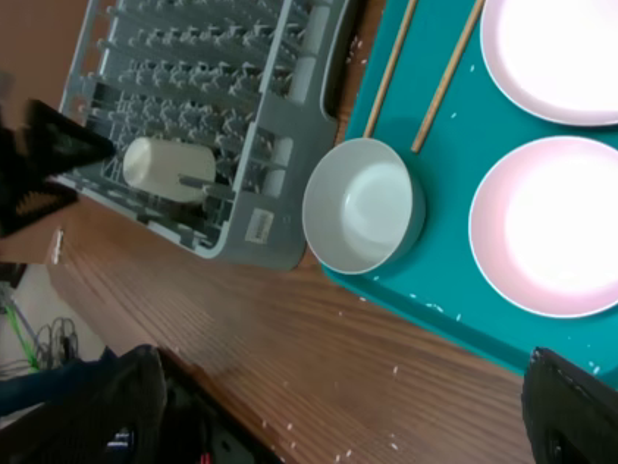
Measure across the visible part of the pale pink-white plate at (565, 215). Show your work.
True size ≈ 11.7 cm
Opposite edges: (565, 137), (565, 316)
Size in the image = 316 - 137 = 179 px
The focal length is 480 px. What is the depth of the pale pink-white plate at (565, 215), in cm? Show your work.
Depth = focal length · true size / size in the image = 480 · 11.7 / 179 = 31.4 cm
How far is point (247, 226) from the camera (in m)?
0.453
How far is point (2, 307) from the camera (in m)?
2.422
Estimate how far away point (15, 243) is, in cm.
83.7
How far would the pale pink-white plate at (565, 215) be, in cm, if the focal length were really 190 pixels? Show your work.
Depth = focal length · true size / size in the image = 190 · 11.7 / 179 = 12.4 cm
